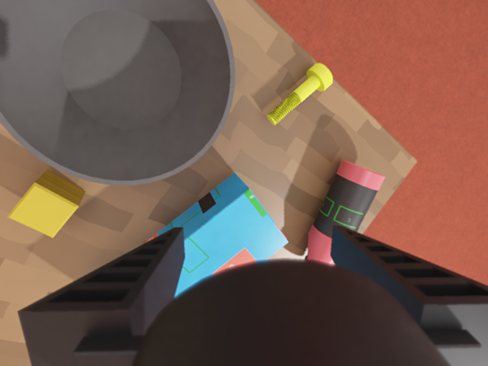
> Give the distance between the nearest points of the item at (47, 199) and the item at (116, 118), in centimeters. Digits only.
3.0
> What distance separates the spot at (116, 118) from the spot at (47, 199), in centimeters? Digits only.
7.5
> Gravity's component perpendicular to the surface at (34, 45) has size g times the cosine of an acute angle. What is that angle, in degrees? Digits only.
57
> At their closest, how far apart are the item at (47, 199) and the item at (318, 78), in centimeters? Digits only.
16.6
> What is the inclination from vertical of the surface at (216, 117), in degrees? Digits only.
19
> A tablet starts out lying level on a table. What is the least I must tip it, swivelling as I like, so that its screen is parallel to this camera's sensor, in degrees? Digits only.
28
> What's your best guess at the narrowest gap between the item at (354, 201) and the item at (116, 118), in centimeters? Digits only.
14.5
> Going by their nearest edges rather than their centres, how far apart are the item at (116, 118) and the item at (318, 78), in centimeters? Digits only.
5.7
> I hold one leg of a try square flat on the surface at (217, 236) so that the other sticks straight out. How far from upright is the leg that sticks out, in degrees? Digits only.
0
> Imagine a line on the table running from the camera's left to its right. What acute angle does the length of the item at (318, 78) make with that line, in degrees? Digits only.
38
